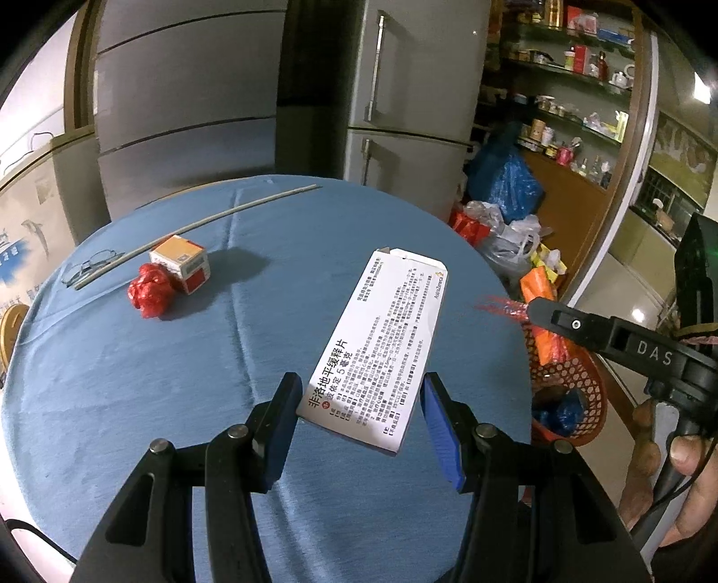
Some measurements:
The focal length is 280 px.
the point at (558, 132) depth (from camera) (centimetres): 96.2
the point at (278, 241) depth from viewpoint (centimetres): 40.4
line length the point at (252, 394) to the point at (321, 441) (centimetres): 7.3
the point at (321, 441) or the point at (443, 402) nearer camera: point at (443, 402)
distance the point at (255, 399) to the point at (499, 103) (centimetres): 183.7
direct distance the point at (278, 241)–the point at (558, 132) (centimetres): 158.2
